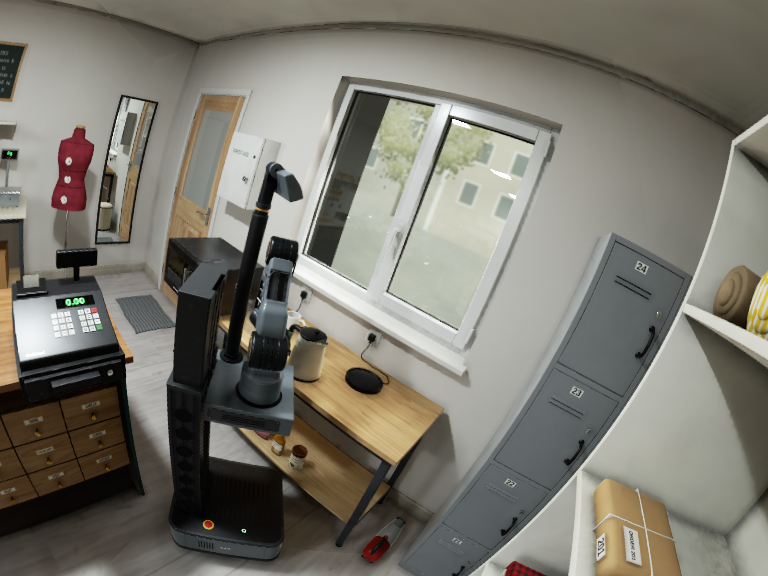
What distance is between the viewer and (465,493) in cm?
113.3

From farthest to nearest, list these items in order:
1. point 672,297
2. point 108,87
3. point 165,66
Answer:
1. point 165,66
2. point 108,87
3. point 672,297

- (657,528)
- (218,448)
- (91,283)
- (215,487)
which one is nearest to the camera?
(657,528)

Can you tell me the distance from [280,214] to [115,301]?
2.010m

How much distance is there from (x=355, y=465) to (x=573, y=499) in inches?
56.06

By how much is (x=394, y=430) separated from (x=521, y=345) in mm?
649

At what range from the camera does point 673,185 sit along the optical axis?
3.198 ft

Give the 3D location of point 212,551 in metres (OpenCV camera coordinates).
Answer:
(-0.745, 1.145, 1.022)

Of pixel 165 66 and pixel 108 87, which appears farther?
pixel 165 66

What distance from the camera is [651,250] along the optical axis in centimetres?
106.0

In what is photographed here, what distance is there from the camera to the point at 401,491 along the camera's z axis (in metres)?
1.761

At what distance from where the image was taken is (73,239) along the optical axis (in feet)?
7.562

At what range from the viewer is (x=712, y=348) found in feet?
1.371

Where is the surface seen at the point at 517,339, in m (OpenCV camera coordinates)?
(0.580, 0.224, 1.382)

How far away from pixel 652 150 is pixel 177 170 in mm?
3499

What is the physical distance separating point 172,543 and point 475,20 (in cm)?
277.1

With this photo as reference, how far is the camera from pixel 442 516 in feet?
3.909

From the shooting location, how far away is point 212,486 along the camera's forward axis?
3.978 ft

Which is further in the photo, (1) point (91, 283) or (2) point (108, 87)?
(2) point (108, 87)

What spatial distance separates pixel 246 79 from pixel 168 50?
4.158 feet

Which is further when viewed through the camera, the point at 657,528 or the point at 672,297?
the point at 672,297

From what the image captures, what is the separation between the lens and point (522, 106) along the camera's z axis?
1.253 m

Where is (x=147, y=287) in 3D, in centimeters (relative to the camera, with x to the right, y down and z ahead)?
(-245.9, -0.5, 292.9)
